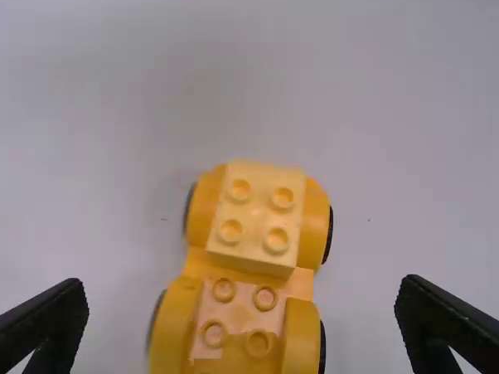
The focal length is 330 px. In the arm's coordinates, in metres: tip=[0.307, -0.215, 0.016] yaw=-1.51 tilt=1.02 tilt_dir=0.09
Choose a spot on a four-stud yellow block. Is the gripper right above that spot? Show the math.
Four-stud yellow block: at (254, 212)
Where the gripper would land: (246, 310)
Error right in the image ≈ 0.004 m
Error up in the image ≈ 0.032 m
Image right, in the arm's axes = (cos(yaw), sin(yaw)) = (cos(-1.51), sin(-1.51)) = (0.061, -0.998)
Image up, in the arm's axes = (-sin(yaw), cos(yaw)) = (0.998, 0.061)
Move = error right × image right + error up × image up = 0.004 × (0.061, -0.998) + 0.032 × (0.998, 0.061) = (0.032, -0.002) m
New position = tip + move = (0.307, -0.215) + (0.032, -0.002) = (0.339, -0.217) m
Length of the move = √(0.032² + (-0.002)²) = 0.032 m
Lined up (within 0.02 m)? 0.032 ≥ 0.02, so no
